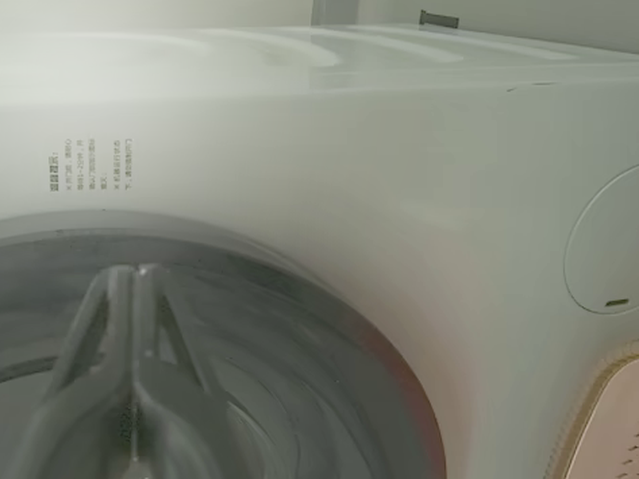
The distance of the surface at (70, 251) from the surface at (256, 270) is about 107mm.
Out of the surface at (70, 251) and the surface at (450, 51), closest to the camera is the surface at (70, 251).
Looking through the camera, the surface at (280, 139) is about 398mm away.
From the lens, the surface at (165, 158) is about 375mm away.
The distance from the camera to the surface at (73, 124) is 351mm.
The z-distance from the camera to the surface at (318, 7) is 1036mm.
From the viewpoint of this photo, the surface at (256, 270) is 388mm away.
